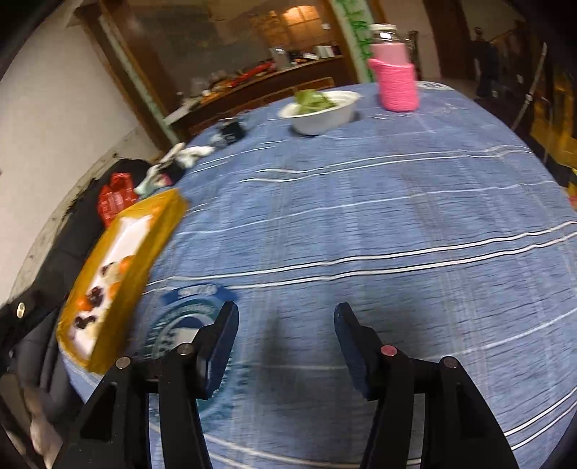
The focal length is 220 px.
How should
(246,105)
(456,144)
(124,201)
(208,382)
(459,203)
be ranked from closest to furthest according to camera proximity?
(208,382)
(459,203)
(456,144)
(124,201)
(246,105)

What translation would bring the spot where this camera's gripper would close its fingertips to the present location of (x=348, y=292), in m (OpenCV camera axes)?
(0.047, -0.003, 0.035)

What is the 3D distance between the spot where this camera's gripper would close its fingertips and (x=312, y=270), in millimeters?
67

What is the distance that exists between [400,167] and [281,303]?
0.210 meters

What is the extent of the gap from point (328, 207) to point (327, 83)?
1.093m

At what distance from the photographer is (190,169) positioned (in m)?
0.473

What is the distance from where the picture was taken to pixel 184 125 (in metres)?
1.226

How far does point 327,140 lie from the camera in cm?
31.3

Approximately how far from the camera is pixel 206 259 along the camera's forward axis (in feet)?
0.819

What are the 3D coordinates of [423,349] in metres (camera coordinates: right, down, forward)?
(0.091, 0.066, 0.114)

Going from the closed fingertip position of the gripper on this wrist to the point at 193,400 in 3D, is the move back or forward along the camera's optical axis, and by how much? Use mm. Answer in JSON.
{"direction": "back", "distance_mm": 76}

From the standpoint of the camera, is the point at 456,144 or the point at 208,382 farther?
the point at 456,144

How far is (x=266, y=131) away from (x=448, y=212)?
1.359 ft

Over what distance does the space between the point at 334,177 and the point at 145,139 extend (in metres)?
1.958

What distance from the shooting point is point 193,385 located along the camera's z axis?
0.205ft

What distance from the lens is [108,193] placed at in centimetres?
78.9

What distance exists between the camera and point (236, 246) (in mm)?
246

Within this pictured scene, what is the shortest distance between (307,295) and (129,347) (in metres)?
0.227

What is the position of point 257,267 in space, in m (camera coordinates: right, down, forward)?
(-0.027, 0.018, 0.214)

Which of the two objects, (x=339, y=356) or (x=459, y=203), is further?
(x=459, y=203)

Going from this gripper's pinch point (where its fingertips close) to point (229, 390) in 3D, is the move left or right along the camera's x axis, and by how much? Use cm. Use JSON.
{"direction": "left", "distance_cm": 4.5}

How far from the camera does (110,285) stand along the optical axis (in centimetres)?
27.7

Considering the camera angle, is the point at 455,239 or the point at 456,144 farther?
the point at 456,144

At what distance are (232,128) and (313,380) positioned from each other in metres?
0.519

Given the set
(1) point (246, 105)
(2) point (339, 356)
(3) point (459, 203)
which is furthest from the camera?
(1) point (246, 105)

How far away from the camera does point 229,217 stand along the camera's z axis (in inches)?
11.12

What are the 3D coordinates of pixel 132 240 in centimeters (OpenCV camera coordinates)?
(-31.2, -1.7, 37.4)
